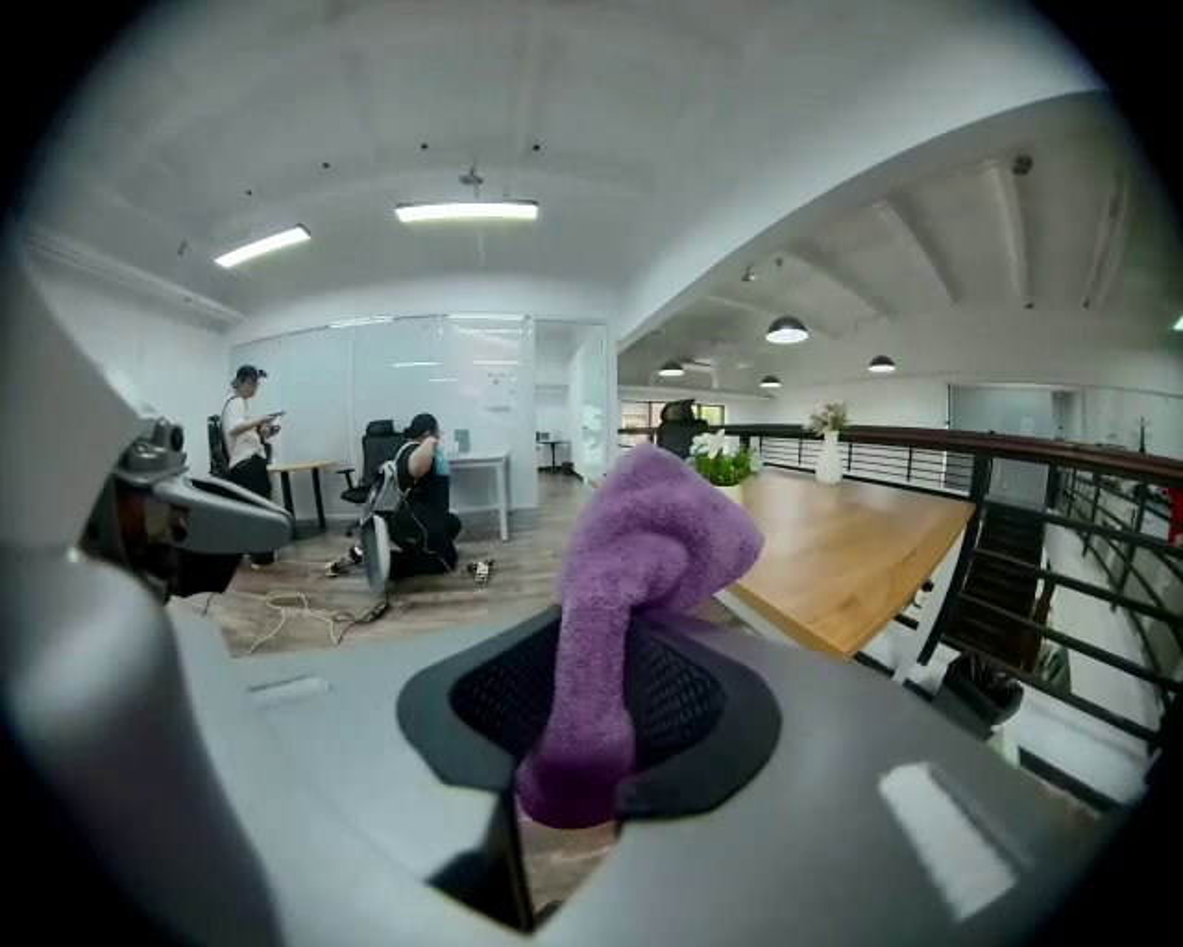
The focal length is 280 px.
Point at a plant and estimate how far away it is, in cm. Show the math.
Location: (725, 468)
Endpoints: (697, 435), (742, 480)
Size in pixels = √((742 - 697)² + (480 - 435)²) = 64 px
Physical size ≈ 14.2 cm
Distance from the camera = focal length × physical size / size in pixels = 280 × 14.2 / 64 = 62.1 cm
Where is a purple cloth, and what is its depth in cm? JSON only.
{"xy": [658, 537], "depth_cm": 10.1}
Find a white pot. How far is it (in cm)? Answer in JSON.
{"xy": [827, 472], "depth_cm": 87.5}
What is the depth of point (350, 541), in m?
2.16
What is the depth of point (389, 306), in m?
2.68
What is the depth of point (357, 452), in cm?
273.7
